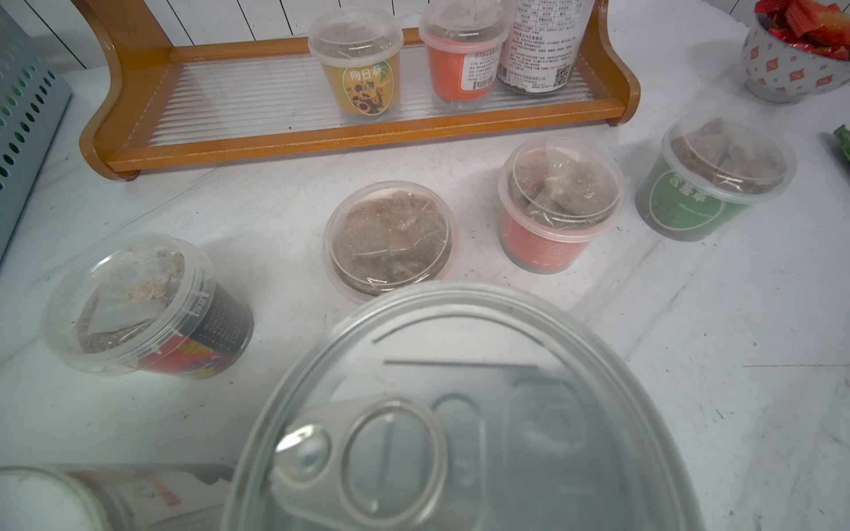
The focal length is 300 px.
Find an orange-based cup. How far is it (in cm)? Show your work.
Location: (562, 192)
Edges: (503, 207), (622, 202)
Span in the image = √((622 - 503)² + (207 - 202)²) = 119 px
Real span ≈ 6.6 cm
Depth = focal length · real span / span in the image = 300 · 6.6 / 119 = 16.6 cm
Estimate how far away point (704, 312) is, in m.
0.20
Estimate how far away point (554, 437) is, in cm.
9.2
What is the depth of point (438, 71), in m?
0.27
